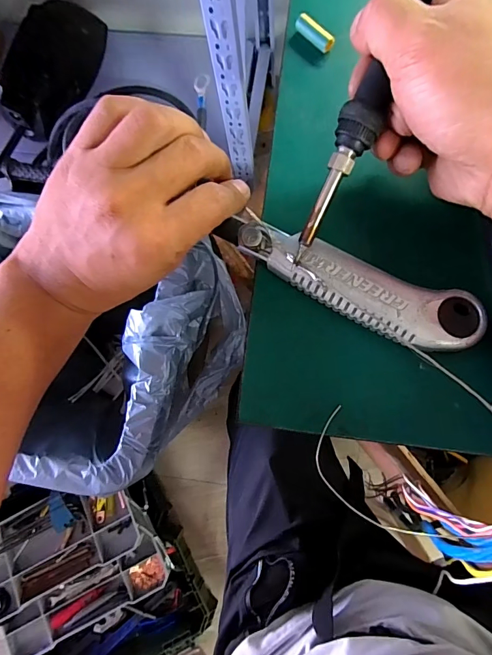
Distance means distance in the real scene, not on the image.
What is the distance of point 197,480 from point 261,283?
909 millimetres

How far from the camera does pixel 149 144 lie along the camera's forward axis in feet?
0.617

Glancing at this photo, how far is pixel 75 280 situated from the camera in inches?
8.44

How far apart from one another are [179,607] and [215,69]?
113.1 cm

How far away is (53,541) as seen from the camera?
0.852 meters

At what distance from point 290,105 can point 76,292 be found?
0.614 ft

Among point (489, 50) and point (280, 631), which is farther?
point (280, 631)

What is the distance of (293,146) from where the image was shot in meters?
0.267

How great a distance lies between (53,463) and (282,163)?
0.486 meters

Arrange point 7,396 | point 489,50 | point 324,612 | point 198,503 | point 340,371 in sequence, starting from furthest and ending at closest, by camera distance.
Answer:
1. point 198,503
2. point 324,612
3. point 340,371
4. point 7,396
5. point 489,50

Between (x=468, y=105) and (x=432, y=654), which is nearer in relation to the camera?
(x=468, y=105)

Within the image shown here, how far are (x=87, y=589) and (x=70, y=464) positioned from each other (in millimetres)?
531

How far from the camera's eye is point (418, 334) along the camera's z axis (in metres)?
0.216

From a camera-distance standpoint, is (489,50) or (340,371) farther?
(340,371)

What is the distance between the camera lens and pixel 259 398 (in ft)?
0.773

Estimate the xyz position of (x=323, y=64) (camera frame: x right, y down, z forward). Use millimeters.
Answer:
(53, -178, 273)

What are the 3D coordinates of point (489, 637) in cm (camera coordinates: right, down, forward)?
(22.9, 29.1, 35.4)

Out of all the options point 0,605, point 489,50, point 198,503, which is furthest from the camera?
point 198,503

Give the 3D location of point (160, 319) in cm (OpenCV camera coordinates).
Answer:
(-11.8, -1.1, 55.0)

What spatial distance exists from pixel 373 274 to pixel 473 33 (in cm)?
11.0

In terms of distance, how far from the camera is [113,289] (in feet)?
0.704

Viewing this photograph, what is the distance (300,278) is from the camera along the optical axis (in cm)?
22.9

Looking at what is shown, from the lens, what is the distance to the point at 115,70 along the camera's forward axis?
1.109m
